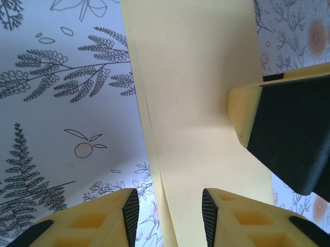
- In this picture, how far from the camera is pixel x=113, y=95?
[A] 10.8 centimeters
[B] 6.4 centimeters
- [A]
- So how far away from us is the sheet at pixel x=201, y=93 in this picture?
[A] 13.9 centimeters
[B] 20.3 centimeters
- [A]
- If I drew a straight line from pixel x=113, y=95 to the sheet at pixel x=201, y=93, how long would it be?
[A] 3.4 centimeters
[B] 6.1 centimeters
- [B]
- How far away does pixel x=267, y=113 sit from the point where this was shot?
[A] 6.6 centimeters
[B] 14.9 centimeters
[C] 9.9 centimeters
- [C]
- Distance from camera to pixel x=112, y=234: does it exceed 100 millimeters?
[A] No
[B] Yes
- [A]
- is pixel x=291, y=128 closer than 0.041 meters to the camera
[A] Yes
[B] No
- [B]
